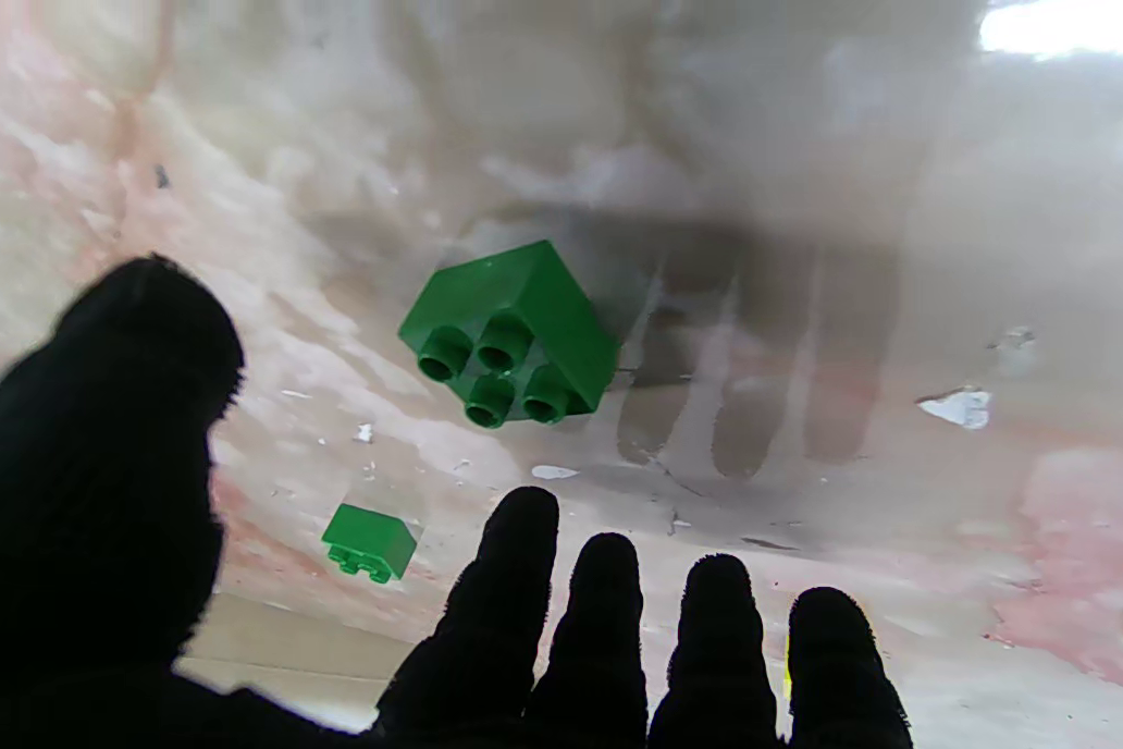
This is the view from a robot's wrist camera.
**Question:** How far away from the viewer does the green toy brick near (506,339) sit?
1) 11.1 cm 2) 28.0 cm 3) 17.7 cm 4) 7.0 cm
**Answer:** 1)

**Question:** Determine the physical width of the green end brick near (371,540).
1) 3.0 cm 2) 4.9 cm
**Answer:** 1)

**Question:** What is the distance between the camera and the green end brick near (371,540)?
1) 51.4 cm 2) 27.2 cm
**Answer:** 2)

**Question:** Length of the green end brick near (371,540) (longest side)?
1) 1.3 cm 2) 4.2 cm 3) 2.3 cm
**Answer:** 2)

